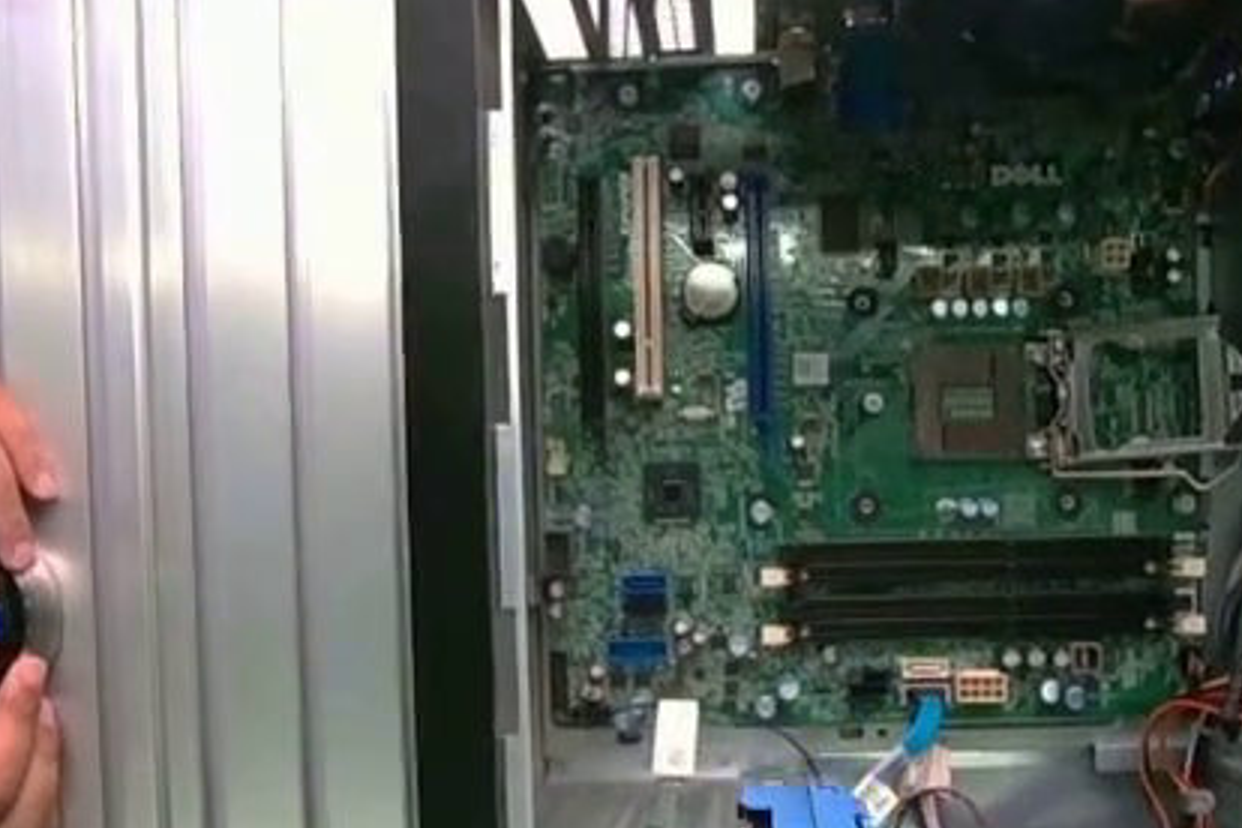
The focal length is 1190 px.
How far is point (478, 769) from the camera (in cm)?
28.5
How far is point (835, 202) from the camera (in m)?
0.436
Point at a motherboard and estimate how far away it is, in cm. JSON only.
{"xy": [889, 388], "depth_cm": 43.8}
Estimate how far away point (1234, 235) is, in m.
0.423
